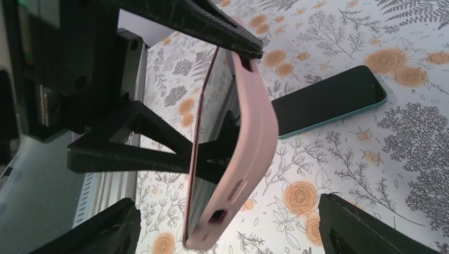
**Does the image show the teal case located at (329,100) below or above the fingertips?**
In the image, the teal case located at (329,100) is above the fingertips.

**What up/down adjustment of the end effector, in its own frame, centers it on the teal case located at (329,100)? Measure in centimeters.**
It's 2.5 centimeters down in the gripper's frame.

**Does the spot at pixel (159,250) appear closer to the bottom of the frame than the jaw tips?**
Yes.

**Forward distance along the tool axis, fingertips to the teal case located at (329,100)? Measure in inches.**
8.9 inches ahead.

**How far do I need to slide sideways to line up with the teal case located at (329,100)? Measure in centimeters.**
13.4 centimeters to the right.

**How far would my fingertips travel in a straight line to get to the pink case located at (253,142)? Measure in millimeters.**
Roughly 46 millimeters.

